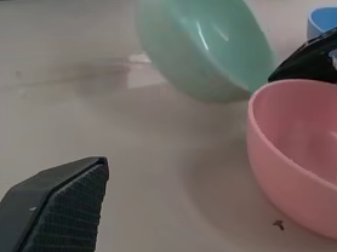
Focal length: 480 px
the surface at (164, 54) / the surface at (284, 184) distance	12.3 centimeters
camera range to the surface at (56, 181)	8.5 centimeters
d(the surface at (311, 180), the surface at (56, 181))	17.4 centimeters
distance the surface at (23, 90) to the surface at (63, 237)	33.1 centimeters
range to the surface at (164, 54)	31.9 centimeters
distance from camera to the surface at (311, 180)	23.2 centimeters
